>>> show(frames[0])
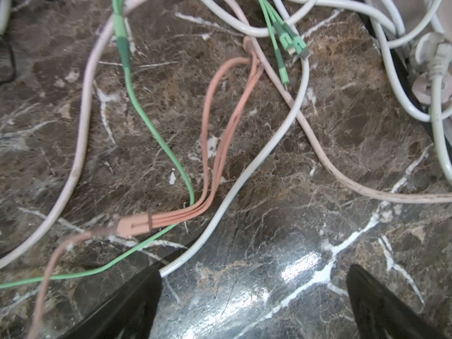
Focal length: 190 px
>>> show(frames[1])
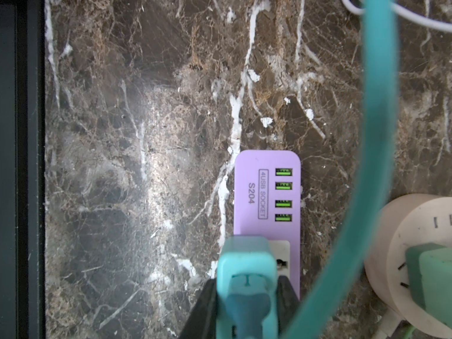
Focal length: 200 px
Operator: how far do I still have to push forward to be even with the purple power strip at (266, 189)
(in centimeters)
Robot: 6.2 cm.
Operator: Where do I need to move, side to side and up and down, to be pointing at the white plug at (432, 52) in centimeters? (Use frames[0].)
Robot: 18.5 cm to the right, 9.9 cm up.
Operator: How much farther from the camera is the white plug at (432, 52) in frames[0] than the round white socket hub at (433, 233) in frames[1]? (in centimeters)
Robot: 4.4 cm.
